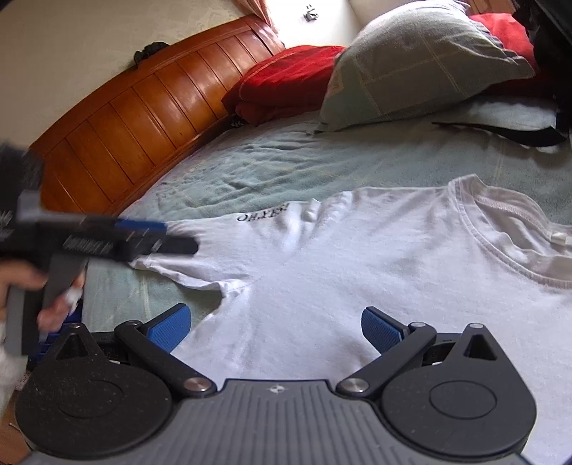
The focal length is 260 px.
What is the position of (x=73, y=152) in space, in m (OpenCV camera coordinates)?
(-0.863, -0.396, 0.839)

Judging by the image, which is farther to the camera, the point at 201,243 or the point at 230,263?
the point at 201,243

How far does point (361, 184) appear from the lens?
0.993 feet

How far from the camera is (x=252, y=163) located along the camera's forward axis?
558 millimetres

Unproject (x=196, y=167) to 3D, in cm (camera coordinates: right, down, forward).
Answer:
(-27.4, -26.4, 85.0)

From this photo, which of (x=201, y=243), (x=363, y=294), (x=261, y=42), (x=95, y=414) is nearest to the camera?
(x=95, y=414)

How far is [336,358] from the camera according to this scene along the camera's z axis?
0.507 feet

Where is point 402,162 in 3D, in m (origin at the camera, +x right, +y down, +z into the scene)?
(0.157, -0.103, 0.295)

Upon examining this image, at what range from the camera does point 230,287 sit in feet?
0.812

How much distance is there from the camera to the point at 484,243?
0.151 m

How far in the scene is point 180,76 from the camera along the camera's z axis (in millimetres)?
1017

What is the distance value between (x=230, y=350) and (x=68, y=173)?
1.127 m

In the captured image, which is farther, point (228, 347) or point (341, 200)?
point (341, 200)

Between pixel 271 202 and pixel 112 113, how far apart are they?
3.358ft

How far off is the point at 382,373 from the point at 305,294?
14.9 cm

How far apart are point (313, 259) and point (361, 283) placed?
2.28 inches

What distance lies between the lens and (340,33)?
1614 millimetres

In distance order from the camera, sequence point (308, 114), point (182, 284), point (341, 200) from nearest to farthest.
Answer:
point (341, 200) → point (182, 284) → point (308, 114)

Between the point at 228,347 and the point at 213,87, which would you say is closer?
the point at 228,347

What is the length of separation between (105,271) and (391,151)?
0.616m

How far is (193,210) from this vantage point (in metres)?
0.494

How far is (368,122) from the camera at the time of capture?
43.9cm

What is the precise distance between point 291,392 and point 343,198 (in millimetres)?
252
